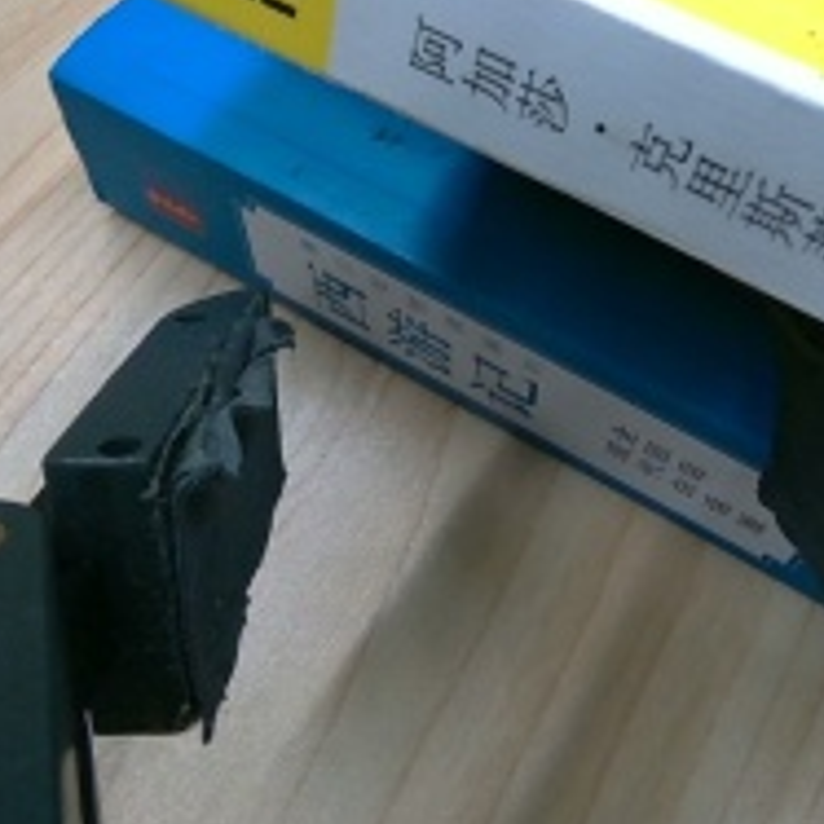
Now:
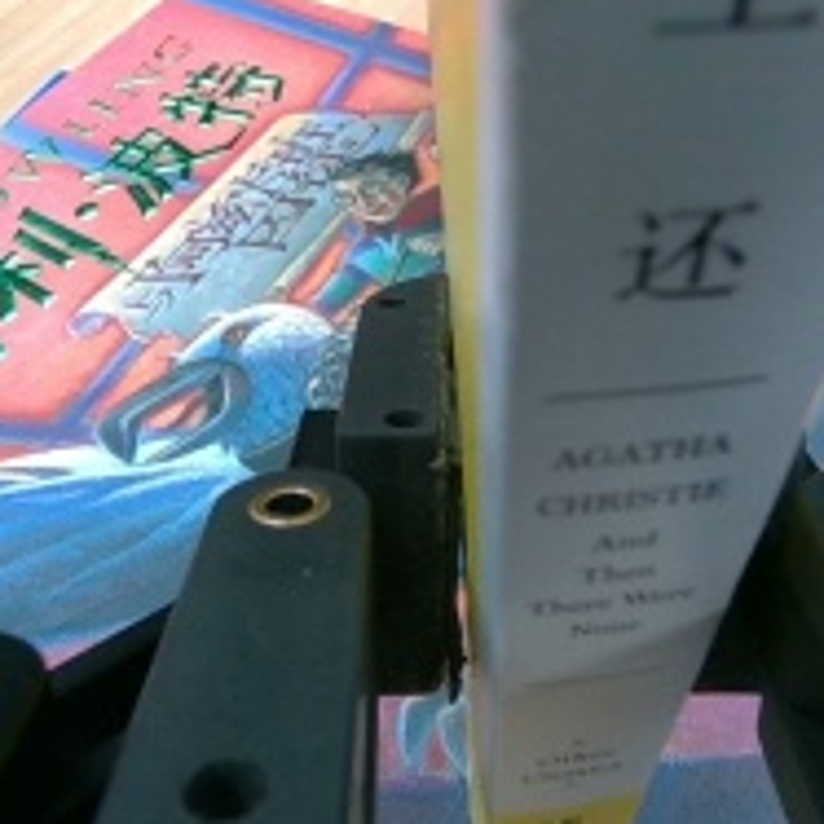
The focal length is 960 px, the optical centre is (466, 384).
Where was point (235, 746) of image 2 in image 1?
on the gripper
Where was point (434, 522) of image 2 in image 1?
on the gripper
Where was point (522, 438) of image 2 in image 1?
moved
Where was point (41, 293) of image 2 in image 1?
out of view
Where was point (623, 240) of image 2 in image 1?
moved
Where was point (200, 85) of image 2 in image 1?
out of view
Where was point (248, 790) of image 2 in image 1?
on the gripper
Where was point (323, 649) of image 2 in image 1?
on the gripper
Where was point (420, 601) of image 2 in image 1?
on the gripper
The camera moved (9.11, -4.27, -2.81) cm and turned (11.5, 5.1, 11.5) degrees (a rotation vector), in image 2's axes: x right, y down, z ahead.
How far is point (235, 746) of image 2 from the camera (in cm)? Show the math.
Same point in image 1: it moves with the camera, so can't triangulate
Depth ≈ 5.3 cm
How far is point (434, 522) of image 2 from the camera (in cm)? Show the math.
Same point in image 1: it moves with the camera, so can't triangulate
Depth ≈ 8.4 cm
